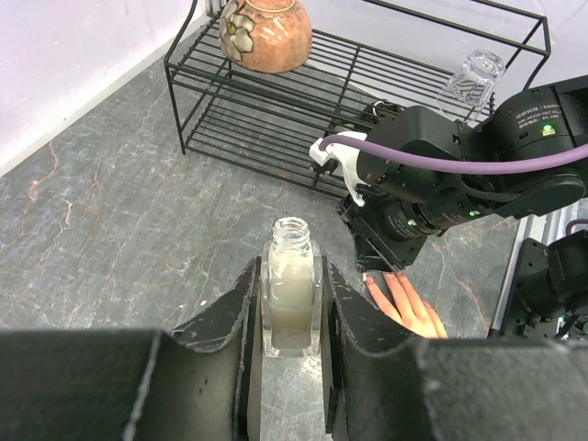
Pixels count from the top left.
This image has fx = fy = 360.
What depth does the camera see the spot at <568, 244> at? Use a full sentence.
The range from the camera to the spot at <568, 244> is 0.429 m.

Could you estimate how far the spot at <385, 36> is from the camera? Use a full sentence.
The distance between the lens and the spot at <385, 36> is 0.659 m.

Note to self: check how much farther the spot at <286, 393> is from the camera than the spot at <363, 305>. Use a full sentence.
Along the optical axis, the spot at <286, 393> is offset behind the spot at <363, 305> by 0.321 m.

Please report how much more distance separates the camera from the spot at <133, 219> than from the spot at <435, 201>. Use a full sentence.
The camera's distance to the spot at <133, 219> is greater than its distance to the spot at <435, 201> by 0.205 m.

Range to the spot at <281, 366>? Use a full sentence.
The spot at <281, 366> appears at a camera distance of 0.441 m.

